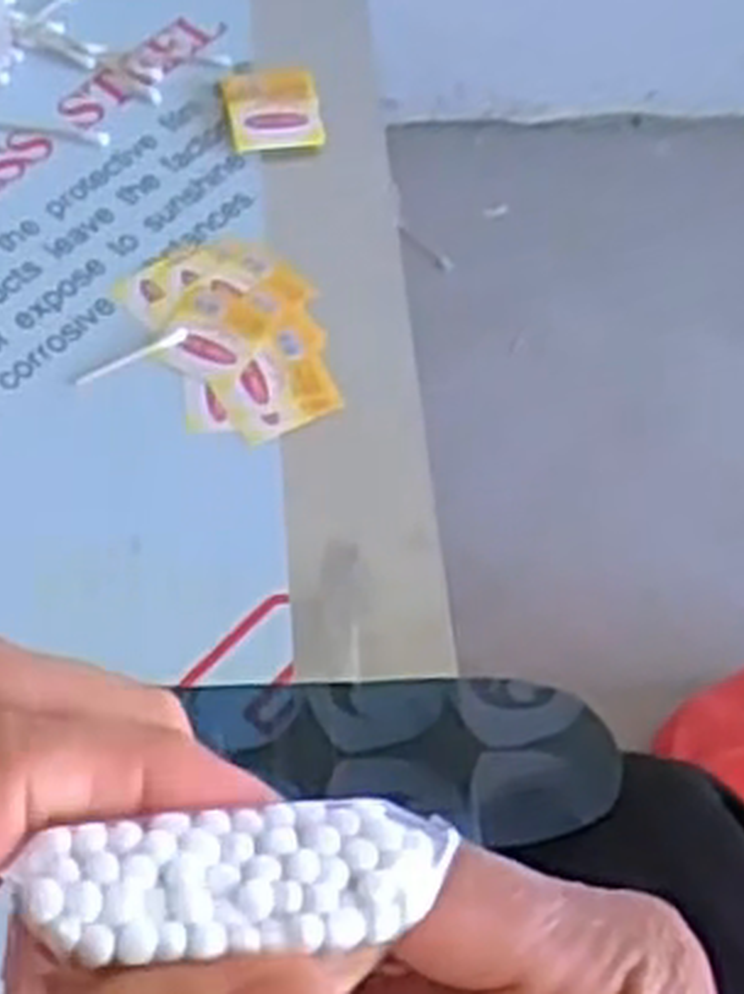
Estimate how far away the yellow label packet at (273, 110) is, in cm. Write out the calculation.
Edge pixels: (223, 108), (321, 108)
Physical span ≈ 4.4 cm
Span in pixels = 321 - 223 = 98 px
Focal length ≈ 1470 px
Depth = focal length * physical span / span in pixels = 1470 * 4.4 / 98 = 66.0 cm
